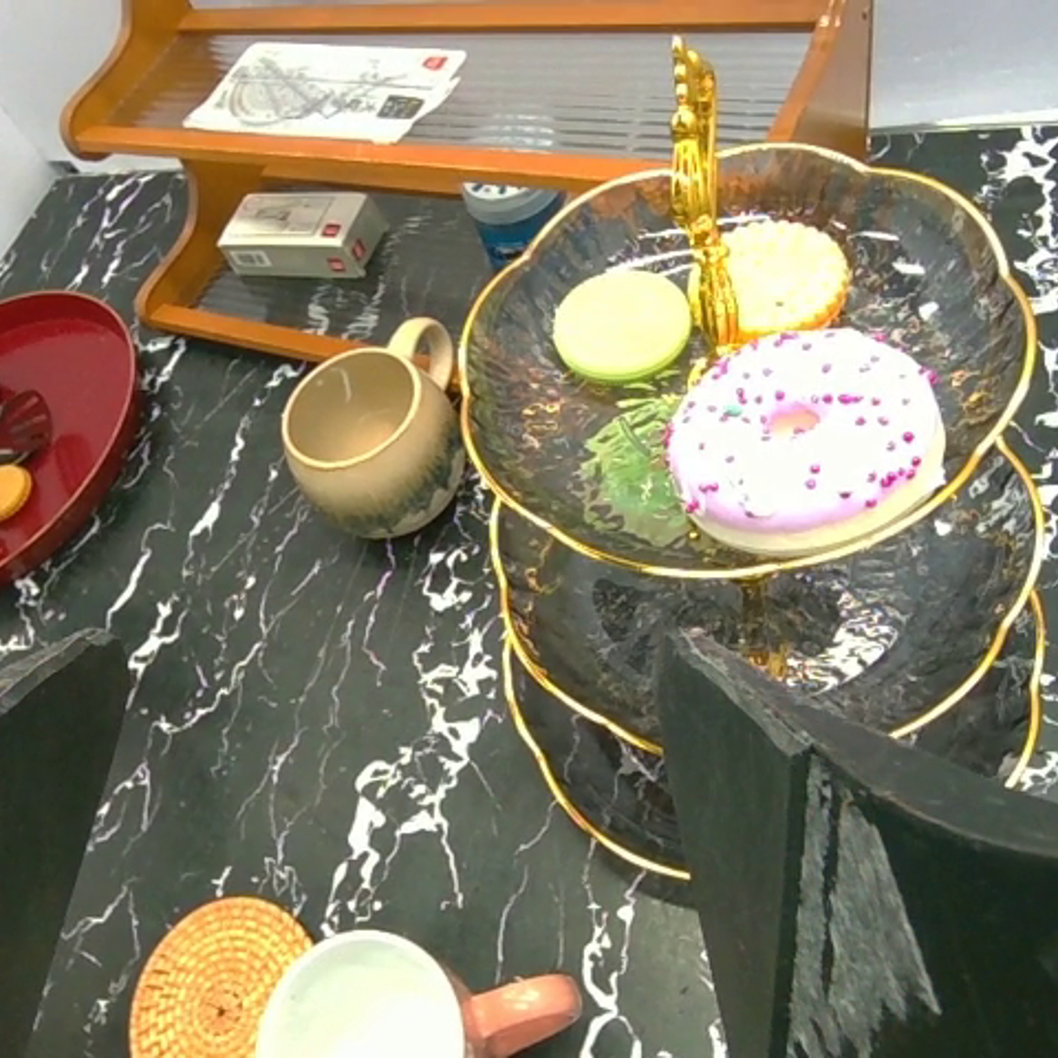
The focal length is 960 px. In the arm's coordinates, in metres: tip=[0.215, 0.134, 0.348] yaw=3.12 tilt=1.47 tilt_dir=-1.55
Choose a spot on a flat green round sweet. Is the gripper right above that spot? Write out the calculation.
Flat green round sweet: at (620, 325)
Going straight down, the gripper lands at: (676, 983)
Error right in the image ≈ 0.038 m (measured parallel to the ground, though from here the point appears left of the landing spot)
Error up in the image ≈ 0.161 m
Image right, in the arm's axes = (cos(yaw), sin(yaw)) = (cos(3.12), sin(3.12)) = (-1.000, 0.022)
Image up, in the arm's axes = (-sin(yaw), cos(yaw)) = (-0.022, -1.000)
Move = error right × image right + error up × image up = 0.038 × (-1.000, 0.022) + 0.161 × (-0.022, -1.000) = (-0.042, -0.160) m
Target = tip + move = (0.215, 0.134) + (-0.042, -0.160) = (0.173, -0.026) m
Length of the move = √((-0.042)² + (-0.160)²) = 0.165 m
Lined up (within 0.02 m)? 0.165 ≥ 0.02, so no
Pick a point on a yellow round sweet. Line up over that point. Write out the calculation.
Yellow round sweet: at (787, 272)
Going straight down, the gripper lands at: (676, 983)
Error right in the image ≈ 0.091 m
Error up in the image ≈ 0.163 m
Image right, in the arm's axes = (cos(yaw), sin(yaw)) = (cos(3.12), sin(3.12)) = (-1.000, 0.022)
Image up, in the arm's axes = (-sin(yaw), cos(yaw)) = (-0.022, -1.000)
Move = error right × image right + error up × image up = 0.091 × (-1.000, 0.022) + 0.163 × (-0.022, -1.000) = (-0.095, -0.161) m
Target = tip + move = (0.215, 0.134) + (-0.095, -0.161) = (0.120, -0.027) m
Length of the move = √((-0.095)² + (-0.161)²) = 0.187 m
Already lined up (within 0.02 m)? 0.187 ≥ 0.02, so no
